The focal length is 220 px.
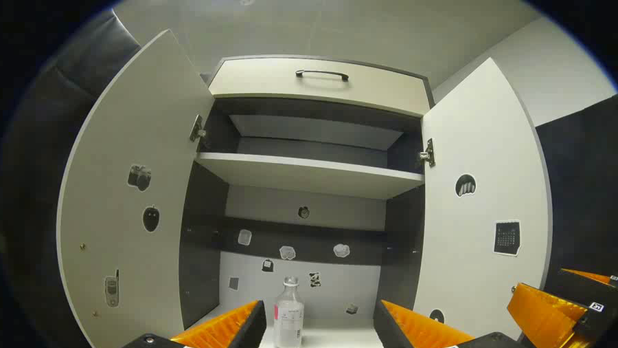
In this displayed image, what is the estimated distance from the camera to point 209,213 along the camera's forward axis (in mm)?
497

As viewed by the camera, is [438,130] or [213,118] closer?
[438,130]

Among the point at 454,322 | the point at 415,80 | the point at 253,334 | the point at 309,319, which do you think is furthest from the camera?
the point at 309,319

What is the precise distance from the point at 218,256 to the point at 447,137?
0.635 m

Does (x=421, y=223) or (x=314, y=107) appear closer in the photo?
(x=421, y=223)

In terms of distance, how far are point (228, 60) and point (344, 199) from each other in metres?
0.532

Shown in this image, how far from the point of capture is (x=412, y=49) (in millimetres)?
1140

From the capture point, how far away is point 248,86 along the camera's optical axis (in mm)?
424

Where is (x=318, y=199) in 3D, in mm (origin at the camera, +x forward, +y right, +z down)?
(604, 26, 81)

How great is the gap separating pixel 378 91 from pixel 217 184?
45.7cm

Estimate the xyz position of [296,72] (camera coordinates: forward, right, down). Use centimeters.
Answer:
(42.8, -2.8, -25.0)

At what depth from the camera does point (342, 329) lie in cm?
43.0

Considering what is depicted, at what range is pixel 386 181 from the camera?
1.402 feet

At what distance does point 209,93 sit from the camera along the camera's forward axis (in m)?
0.394

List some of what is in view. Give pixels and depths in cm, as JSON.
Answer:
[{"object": "cabinet", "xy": [321, 162], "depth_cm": 39.7}, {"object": "bottle", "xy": [288, 316], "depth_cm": 30.6}]

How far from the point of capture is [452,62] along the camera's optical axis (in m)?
1.152

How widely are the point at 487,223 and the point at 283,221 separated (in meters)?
0.496

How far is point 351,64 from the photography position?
17.76 inches
